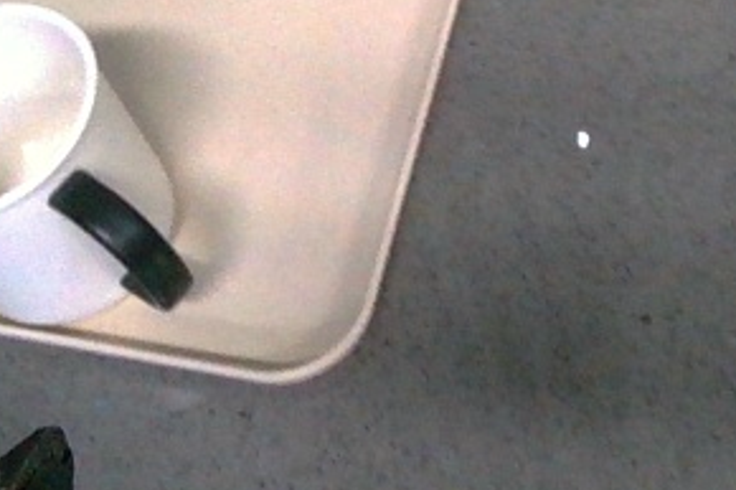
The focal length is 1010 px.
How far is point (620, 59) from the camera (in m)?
0.413
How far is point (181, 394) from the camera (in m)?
0.365
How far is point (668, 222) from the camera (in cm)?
36.8
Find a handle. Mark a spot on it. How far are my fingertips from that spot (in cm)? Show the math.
Where the fingertips would meet: at (488, 462), depth ≈ 10.0 cm
Handle: at (158, 275), depth ≈ 34.3 cm
Forward = object depth - fingertip depth = 34.3 - 10.0 = 24.3 cm
Right of the fingertips ≈ -9.3 cm
Down from the fingertips ≈ -0.9 cm
Total distance = sqrt(forward^2 + right^2 + down^2) = sqrt(24.3^2 + (-9.3)^2 + (-0.9)^2) = 26.0 cm
